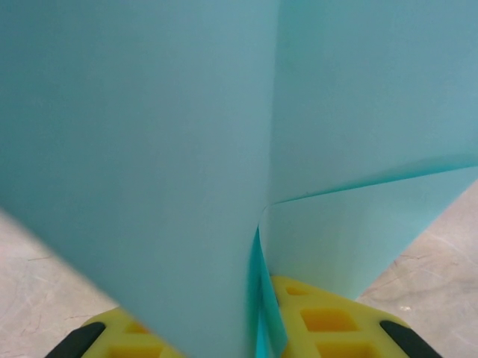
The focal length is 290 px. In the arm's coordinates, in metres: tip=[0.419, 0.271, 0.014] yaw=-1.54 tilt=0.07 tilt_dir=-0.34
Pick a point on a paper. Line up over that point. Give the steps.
Paper: pixel (168, 126)
Spot straight below the gripper: (240, 290)
Gap right in the picture ≈ -0.017 m
Gap up in the picture ≈ 0.053 m
Picture right, in the arm's axes = (cos(yaw), sin(yaw)) = (cos(-1.54), sin(-1.54)) = (0.031, -1.000)
Picture up, in the arm's axes = (-sin(yaw), cos(yaw)) = (1.000, 0.031)
Move = gap right * picture right + gap up * picture up = -0.017 * (0.031, -1.000) + 0.053 * (1.000, 0.031) = (0.052, 0.019) m
New position = tip + move = (0.419, 0.271) + (0.052, 0.019) = (0.471, 0.290) m
Distance to move = sqrt(0.052^2 + 0.019^2) = 0.055 m
Already lined up (within 0.02 m)? 0.055 >= 0.02, so no
